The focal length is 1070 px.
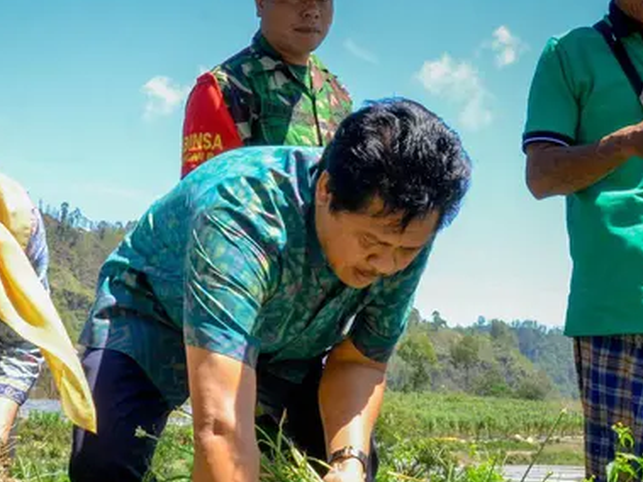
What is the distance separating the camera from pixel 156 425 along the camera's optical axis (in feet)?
8.61

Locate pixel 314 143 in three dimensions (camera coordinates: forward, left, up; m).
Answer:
(3.68, 0.02, 0.33)

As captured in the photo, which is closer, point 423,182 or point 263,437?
point 423,182

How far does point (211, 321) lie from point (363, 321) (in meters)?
0.60

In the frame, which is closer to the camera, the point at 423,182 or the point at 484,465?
the point at 423,182

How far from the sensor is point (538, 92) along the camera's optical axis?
3.32 meters

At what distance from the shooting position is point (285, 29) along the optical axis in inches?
145

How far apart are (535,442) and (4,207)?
1508 millimetres

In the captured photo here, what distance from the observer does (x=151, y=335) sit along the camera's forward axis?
2612mm

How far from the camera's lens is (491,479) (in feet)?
11.0

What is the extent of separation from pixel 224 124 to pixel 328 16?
629 millimetres

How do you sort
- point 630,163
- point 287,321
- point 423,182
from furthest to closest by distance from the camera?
point 630,163 → point 287,321 → point 423,182

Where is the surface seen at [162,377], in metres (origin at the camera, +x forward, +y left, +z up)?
(2.63, 0.39, -0.34)

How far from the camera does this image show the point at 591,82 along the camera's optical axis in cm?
330

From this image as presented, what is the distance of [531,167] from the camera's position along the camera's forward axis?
3.24 metres

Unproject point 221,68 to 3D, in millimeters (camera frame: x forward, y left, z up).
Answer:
(3594, 336, 580)

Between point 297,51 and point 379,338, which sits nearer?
point 379,338

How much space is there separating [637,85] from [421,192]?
1.41 metres

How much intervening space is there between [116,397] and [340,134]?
2.84 feet

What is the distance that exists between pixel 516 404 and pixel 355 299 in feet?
201

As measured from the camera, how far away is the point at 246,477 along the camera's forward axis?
209 centimetres

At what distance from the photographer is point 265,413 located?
9.34 feet

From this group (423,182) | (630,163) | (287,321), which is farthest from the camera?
(630,163)
